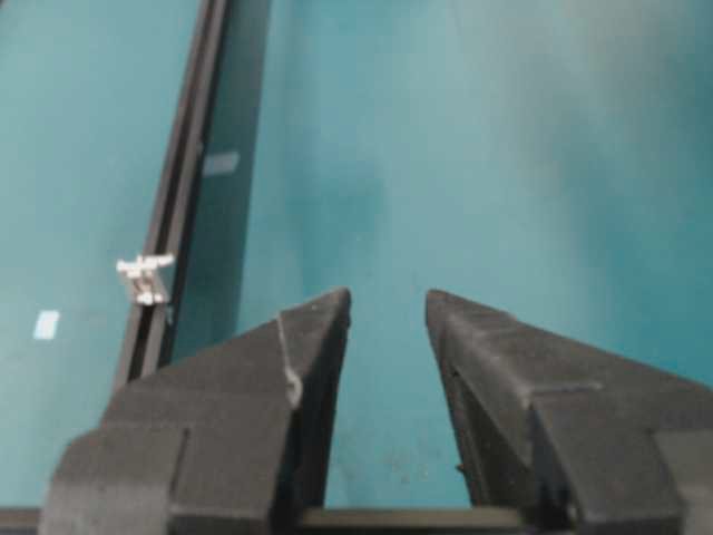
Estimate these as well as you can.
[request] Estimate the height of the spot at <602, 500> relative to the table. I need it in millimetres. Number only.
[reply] 267
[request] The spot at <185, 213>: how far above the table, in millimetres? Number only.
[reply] 35
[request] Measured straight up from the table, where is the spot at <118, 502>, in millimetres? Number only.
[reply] 268
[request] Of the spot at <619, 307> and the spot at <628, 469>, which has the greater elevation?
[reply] spot at <628, 469>
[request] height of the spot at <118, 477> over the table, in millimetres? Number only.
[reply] 267
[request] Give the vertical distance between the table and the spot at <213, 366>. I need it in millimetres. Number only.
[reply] 257
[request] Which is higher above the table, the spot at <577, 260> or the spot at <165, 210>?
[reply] spot at <165, 210>
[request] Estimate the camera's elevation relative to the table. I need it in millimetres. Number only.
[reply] 323
